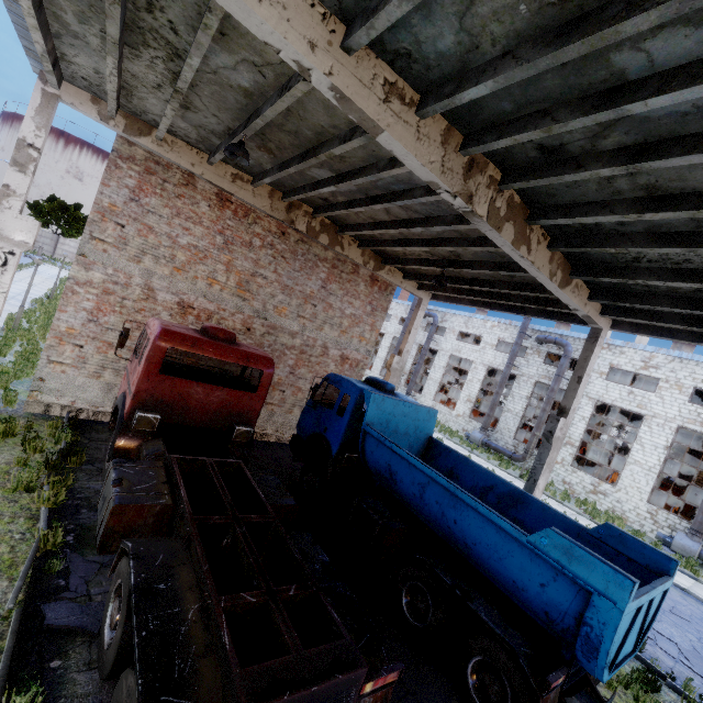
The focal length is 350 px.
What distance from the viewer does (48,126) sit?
25.9 ft

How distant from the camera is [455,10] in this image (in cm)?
349

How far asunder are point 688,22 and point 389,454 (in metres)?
7.62

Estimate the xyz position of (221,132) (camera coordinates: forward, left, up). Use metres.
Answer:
(8.03, 2.97, 5.01)

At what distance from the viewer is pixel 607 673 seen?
480cm

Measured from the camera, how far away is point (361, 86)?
430 centimetres

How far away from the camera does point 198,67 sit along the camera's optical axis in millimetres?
5789

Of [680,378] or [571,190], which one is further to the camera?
[680,378]

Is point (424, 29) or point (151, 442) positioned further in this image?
point (151, 442)

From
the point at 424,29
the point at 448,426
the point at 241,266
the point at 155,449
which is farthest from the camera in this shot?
the point at 448,426

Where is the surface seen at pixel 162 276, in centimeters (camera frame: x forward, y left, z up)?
(1037, 559, 222)

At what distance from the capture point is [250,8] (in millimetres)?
3482

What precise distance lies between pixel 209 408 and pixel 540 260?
7957 mm

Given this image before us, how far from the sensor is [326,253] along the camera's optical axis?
13.1 meters

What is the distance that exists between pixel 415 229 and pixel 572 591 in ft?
26.1

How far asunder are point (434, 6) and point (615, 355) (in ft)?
92.4

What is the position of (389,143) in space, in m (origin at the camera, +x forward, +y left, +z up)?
(4.87, -0.53, 2.88)

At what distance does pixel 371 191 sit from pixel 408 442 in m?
6.78

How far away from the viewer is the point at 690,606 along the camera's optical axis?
13.0 meters

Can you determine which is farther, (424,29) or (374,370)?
(374,370)

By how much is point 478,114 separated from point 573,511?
74.9ft

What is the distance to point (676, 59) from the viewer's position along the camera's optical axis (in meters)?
3.31

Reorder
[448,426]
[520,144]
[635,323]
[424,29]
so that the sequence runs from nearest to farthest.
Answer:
1. [424,29]
2. [520,144]
3. [635,323]
4. [448,426]
